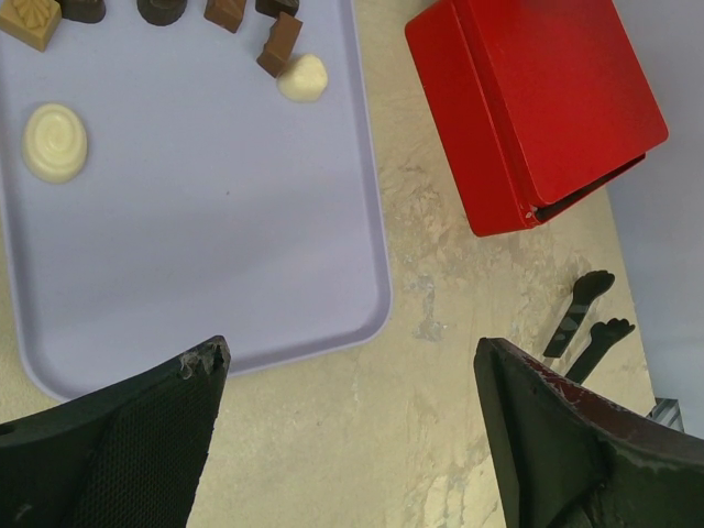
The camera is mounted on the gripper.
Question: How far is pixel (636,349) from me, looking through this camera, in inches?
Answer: 22.9 in.

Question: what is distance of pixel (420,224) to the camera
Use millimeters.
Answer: 387 mm.

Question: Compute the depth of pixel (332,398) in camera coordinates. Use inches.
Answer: 12.8 in.

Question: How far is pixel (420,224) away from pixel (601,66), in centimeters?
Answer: 24.2 cm.

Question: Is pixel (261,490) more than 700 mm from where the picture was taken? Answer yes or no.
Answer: No.

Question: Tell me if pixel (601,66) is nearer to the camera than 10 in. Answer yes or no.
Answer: No.

